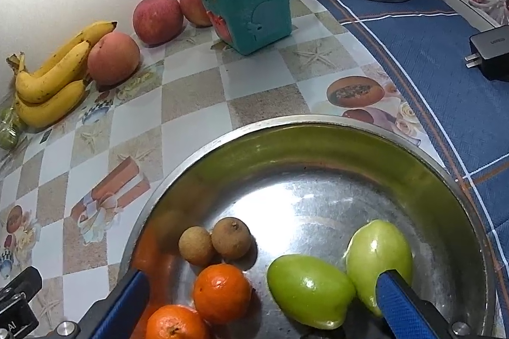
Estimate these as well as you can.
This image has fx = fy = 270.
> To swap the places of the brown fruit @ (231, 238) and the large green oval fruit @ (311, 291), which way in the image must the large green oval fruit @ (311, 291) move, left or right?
left
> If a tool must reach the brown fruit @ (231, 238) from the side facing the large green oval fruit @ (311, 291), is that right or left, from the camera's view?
right
